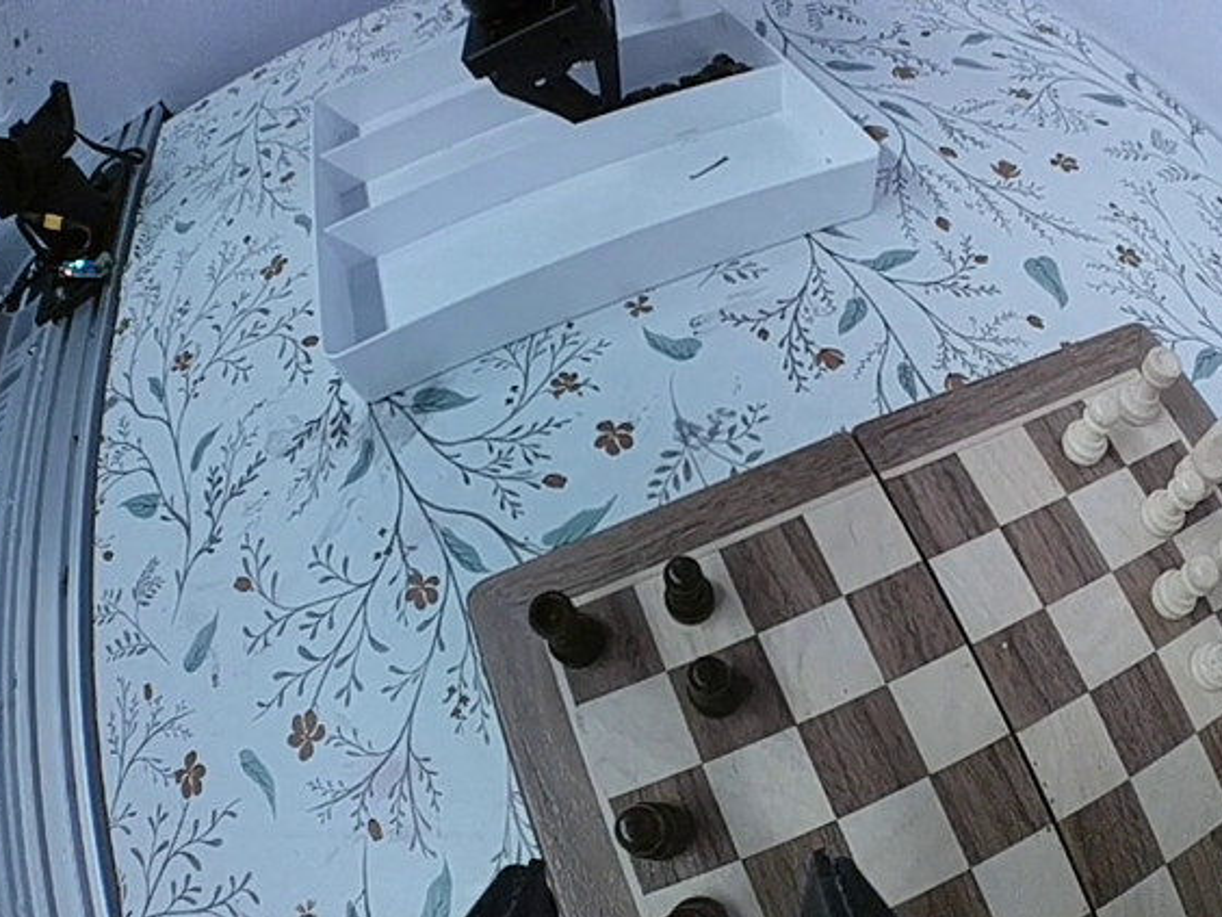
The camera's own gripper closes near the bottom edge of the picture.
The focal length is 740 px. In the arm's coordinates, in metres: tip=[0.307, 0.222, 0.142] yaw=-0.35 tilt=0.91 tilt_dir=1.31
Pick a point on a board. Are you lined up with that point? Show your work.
Board: pixel (976, 716)
Going straight down, the gripper lands at: (720, 874)
Gap right in the image ≈ 0.078 m
Gap up in the image ≈ 0.039 m
Image right, in the arm's axes = (cos(yaw), sin(yaw)) = (cos(-0.35), sin(-0.35)) = (0.939, -0.343)
Image up, in the arm's axes = (-sin(yaw), cos(yaw)) = (0.343, 0.939)
Move = gap right × image right + gap up × image up = 0.078 × (0.939, -0.343) + 0.039 × (0.343, 0.939) = (0.087, 0.010) m
New position = tip + move = (0.307, 0.222) + (0.087, 0.010) = (0.394, 0.232) m
Length of the move = √(0.087² + 0.010²) = 0.088 m
Lined up (within 0.02 m)? 0.088 ≥ 0.02, so no
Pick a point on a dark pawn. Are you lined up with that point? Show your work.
Dark pawn: pixel (577, 638)
Going straight down, the gripper lands at: (720, 874)
Gap right in the image ≈ -0.038 m
Gap up in the image ≈ 0.069 m
Image right, in the arm's axes = (cos(yaw), sin(yaw)) = (cos(-0.35), sin(-0.35)) = (0.939, -0.343)
Image up, in the arm's axes = (-sin(yaw), cos(yaw)) = (0.343, 0.939)
Move = gap right × image right + gap up × image up = -0.038 × (0.939, -0.343) + 0.069 × (0.343, 0.939) = (-0.012, 0.078) m
New position = tip + move = (0.307, 0.222) + (-0.012, 0.078) = (0.295, 0.300) m
Length of the move = √((-0.012)² + 0.078²) = 0.079 m
Lined up (within 0.02 m)? 0.079 ≥ 0.02, so no
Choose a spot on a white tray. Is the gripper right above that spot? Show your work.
White tray: pixel (479, 217)
Going straight down, the gripper lands at: (720, 874)
Gap right in the image ≈ -0.110 m
Gap up in the image ≈ 0.310 m
Image right, in the arm's axes = (cos(yaw), sin(yaw)) = (cos(-0.35), sin(-0.35)) = (0.939, -0.343)
Image up, in the arm's axes = (-sin(yaw), cos(yaw)) = (0.343, 0.939)
Move = gap right × image right + gap up × image up = -0.110 × (0.939, -0.343) + 0.310 × (0.343, 0.939) = (0.003, 0.329) m
New position = tip + move = (0.307, 0.222) + (0.003, 0.329) = (0.310, 0.551) m
Length of the move = √(0.003² + 0.329²) = 0.329 m
Lined up (within 0.02 m)? 0.329 ≥ 0.02, so no
